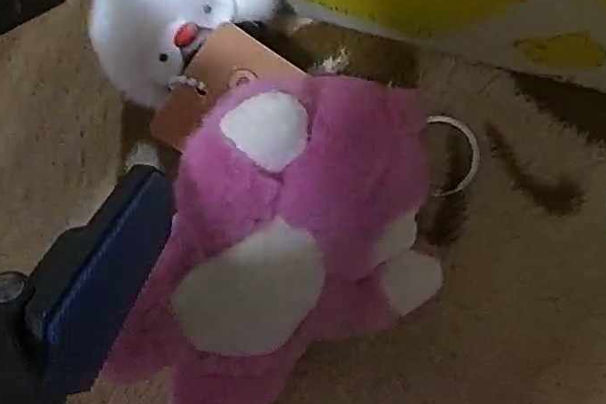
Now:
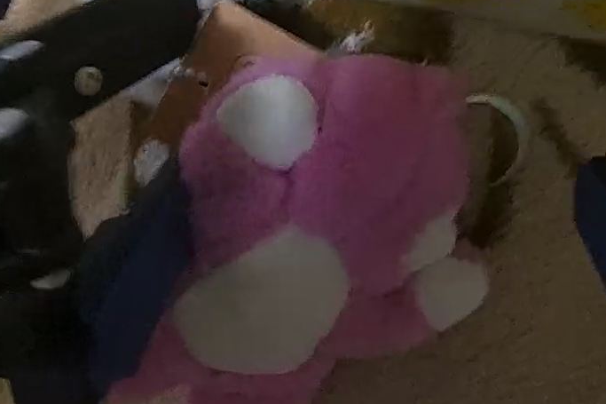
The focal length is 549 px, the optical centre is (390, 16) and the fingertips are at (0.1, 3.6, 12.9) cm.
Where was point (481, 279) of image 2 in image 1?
[437, 272]
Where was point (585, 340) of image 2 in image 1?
[526, 328]
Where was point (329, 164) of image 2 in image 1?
[315, 168]
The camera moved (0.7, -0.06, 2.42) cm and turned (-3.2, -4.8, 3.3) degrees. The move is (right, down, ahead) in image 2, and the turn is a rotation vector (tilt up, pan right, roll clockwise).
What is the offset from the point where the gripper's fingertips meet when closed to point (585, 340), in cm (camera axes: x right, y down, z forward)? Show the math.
Same point in image 1: (526, 328)
Lens distortion: too large to triangulate
Depth by eye: about 11.3 cm
Right of the camera: about 4.8 cm
Down from the camera: about 8.0 cm
From the fingertips = (right, down, depth) - fingertips = (4.8, 8.0, 11.3) - (0.1, 3.6, 12.9) = (4.7, 4.4, -1.6) cm
Is that point where the fingertips would close? no
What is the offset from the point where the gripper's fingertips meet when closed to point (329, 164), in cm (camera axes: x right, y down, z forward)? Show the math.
Same point in image 1: (315, 168)
Lens distortion: small
Corrected for the turn = (315, 168) rotated by (3.2, 4.8, -3.3) degrees = (370, 137)
Shift in x = 370 - 329 = 41 px
Pixels from centre = 370 - 390 = -20 px
Depth = (focal length * move right - pixels from centre * move ahead) / shift = (549 * 0.7 - (-20) * 2.42) / 41 = (384.3 - (-48.4)) / 41 = 432.7 / 41 = 10.6 cm
Right of the camera = (x - centre x) * depth / focal length = (329 - 390) * 10.6 / 549 = -1.2 cm
Down from the camera = (y - centre y) * depth / focal length = (164 - 16) * 10.6 / 549 = 2.9 cm
From the fingertips = (right, down, depth) - fingertips = (-1.2, 2.9, 10.6) - (0.1, 3.6, 12.9) = (-1.3, -0.7, -2.3) cm
Is that point where the fingertips would close? maybe
